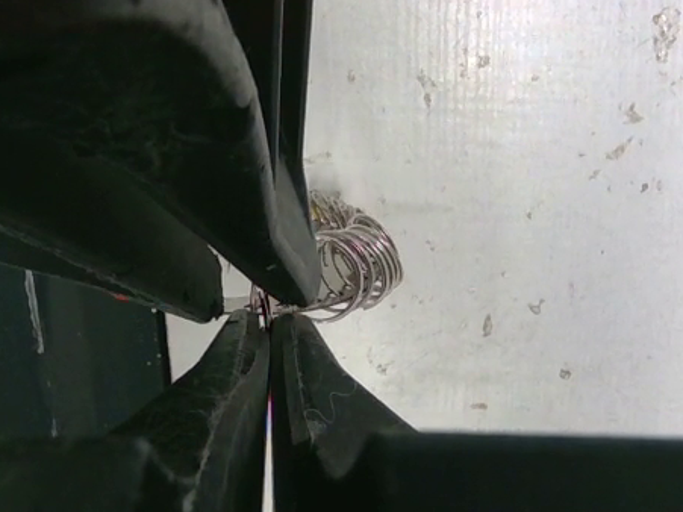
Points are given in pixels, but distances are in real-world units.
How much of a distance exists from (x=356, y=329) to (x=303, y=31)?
0.718 feet

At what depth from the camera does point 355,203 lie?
306 millimetres

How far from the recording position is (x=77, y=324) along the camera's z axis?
0.325m

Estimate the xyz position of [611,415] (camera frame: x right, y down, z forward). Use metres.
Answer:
(0.130, 0.077, 0.334)

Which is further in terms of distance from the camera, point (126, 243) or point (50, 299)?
point (50, 299)

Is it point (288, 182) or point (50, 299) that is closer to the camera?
point (288, 182)

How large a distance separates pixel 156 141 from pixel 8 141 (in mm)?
29

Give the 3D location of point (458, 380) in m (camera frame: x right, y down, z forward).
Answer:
(0.056, 0.061, 0.330)

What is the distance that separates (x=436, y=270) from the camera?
1.030 feet

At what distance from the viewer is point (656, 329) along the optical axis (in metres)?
0.321

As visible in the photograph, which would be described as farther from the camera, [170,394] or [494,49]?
[494,49]

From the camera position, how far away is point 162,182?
7.8cm

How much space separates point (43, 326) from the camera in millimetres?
326

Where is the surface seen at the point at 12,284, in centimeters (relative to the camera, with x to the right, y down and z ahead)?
(-16.7, 1.4, 32.0)

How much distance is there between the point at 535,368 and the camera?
0.328m

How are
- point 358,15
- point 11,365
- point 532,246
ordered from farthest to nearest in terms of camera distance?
point 11,365 → point 532,246 → point 358,15

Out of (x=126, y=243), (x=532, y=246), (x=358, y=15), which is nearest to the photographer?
(x=126, y=243)

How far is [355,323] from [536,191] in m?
0.103

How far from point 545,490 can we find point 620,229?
0.977 feet

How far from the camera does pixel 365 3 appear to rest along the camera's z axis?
28.1 cm

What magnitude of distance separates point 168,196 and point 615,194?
0.264 meters

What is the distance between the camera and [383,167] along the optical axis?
11.84 inches
